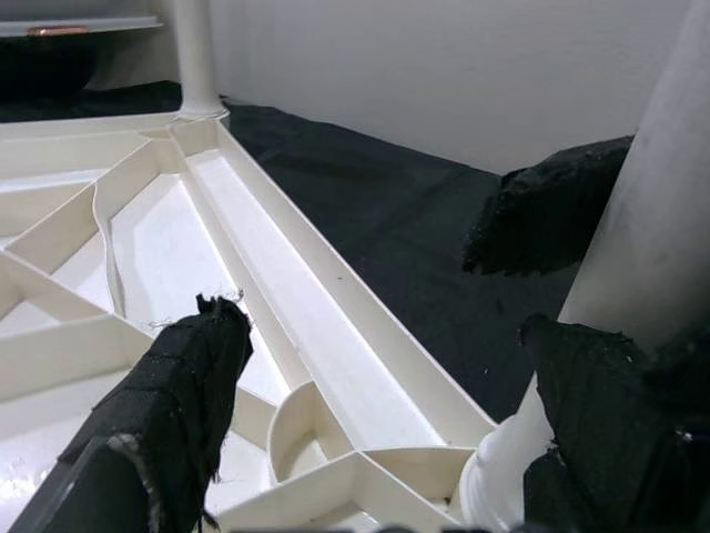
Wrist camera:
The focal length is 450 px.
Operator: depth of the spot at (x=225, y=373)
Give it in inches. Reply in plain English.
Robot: From the viewpoint of this photo, the spot at (x=225, y=373) is 3.4in away.
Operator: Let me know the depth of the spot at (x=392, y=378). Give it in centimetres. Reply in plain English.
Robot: The spot at (x=392, y=378) appears at a camera distance of 23.1cm.
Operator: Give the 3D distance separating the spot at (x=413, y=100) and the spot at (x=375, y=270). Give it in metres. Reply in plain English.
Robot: From the spot at (x=413, y=100) to the spot at (x=375, y=270) it is 0.328m.
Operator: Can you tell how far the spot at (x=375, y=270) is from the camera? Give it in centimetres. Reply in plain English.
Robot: Looking through the camera, the spot at (x=375, y=270) is about 33.8cm away.
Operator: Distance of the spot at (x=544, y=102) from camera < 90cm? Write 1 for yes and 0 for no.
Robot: 1
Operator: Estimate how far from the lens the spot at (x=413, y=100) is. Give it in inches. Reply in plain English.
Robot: In this image, the depth of the spot at (x=413, y=100) is roughly 22.8in.
